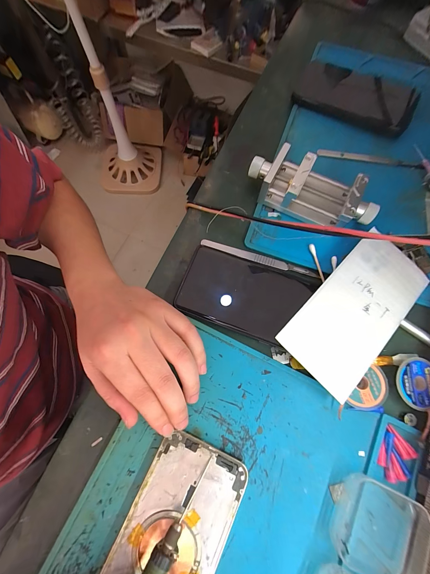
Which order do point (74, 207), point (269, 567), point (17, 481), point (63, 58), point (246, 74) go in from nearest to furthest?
point (269, 567) < point (74, 207) < point (17, 481) < point (246, 74) < point (63, 58)

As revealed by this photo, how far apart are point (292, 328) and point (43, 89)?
1.524 m

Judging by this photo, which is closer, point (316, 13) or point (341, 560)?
point (341, 560)

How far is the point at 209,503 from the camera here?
0.564ft

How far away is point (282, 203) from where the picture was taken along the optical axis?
271 millimetres

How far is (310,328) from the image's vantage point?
0.216m

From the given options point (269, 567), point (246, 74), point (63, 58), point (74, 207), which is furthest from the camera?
point (63, 58)

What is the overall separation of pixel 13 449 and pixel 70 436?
0.527 feet

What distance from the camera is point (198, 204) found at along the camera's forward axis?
27.9cm

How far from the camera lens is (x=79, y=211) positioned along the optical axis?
0.301 metres

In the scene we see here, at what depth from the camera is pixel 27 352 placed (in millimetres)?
260

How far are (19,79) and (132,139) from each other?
47.2 centimetres

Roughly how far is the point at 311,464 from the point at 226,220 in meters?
0.253

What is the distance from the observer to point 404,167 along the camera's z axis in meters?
0.311

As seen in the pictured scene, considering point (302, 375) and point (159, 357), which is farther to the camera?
point (302, 375)

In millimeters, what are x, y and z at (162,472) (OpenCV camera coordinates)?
(-45, 157, 178)

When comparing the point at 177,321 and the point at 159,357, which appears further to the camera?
the point at 177,321

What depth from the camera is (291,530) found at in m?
0.175

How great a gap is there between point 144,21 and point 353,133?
0.771m

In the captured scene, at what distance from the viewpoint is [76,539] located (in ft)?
0.530

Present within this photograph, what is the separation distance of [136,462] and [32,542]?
9.7cm

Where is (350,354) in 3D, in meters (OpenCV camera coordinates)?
(0.124, 0.065, 0.217)

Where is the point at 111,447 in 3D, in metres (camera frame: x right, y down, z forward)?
(-0.092, 0.143, 0.187)
